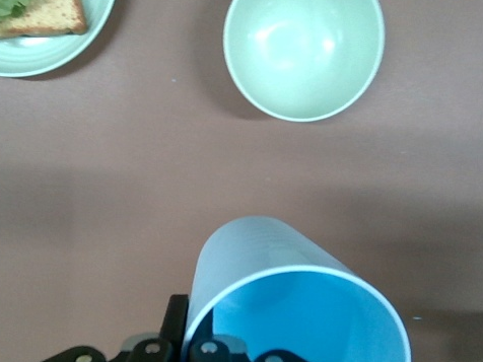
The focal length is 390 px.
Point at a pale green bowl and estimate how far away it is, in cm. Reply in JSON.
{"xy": [305, 34], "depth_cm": 36.8}
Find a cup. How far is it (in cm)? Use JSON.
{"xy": [276, 293], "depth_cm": 20.5}
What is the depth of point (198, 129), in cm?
39.1
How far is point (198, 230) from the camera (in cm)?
41.2
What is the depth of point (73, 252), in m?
0.41
